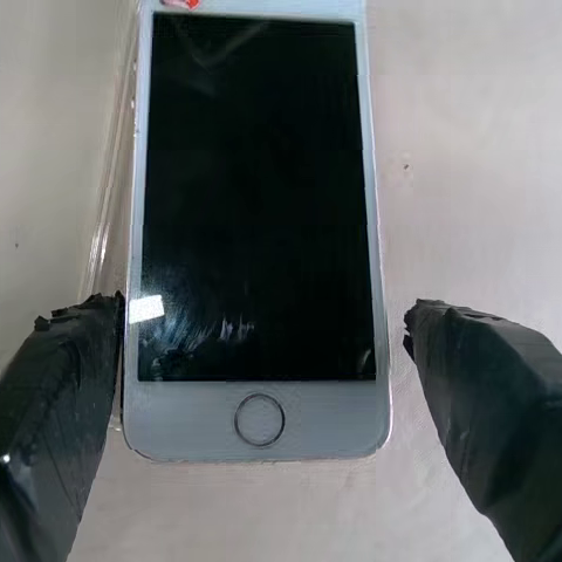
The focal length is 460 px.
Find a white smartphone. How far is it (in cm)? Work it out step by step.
Pixel: (258, 357)
Endpoints: (131, 230), (377, 230)
Apparent size = 377 - 131 = 246 px
True size: about 5.3 cm
Distance = focal length * true size / apparent size = 460 * 5.3 / 246 = 9.9 cm
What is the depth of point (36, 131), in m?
0.114
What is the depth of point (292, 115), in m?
0.104
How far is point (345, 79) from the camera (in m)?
0.107
